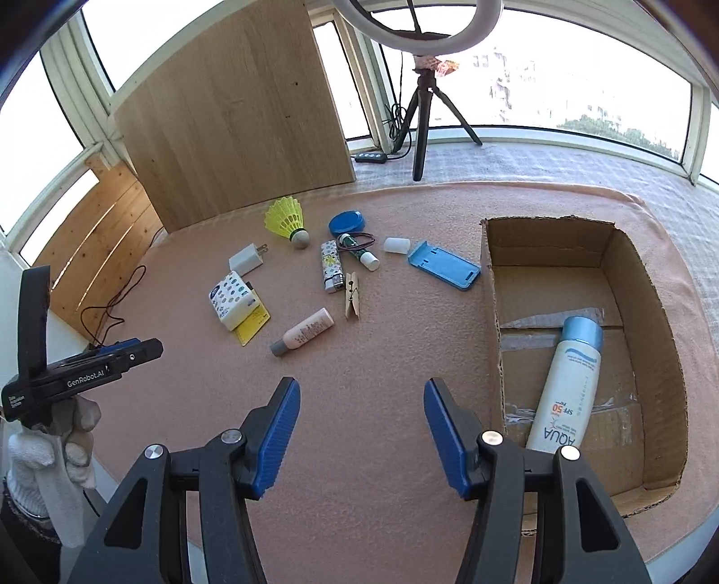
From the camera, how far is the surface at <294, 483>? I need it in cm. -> About 20.7 cm.
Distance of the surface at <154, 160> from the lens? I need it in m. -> 0.454 m from the camera.
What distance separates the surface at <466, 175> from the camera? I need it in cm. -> The surface at <466, 175> sits about 39.3 cm away.
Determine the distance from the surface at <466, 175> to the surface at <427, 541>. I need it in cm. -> It comes to 48.2 cm.
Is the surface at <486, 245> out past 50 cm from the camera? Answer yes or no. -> No
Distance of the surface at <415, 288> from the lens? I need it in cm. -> That's 29.2 cm.
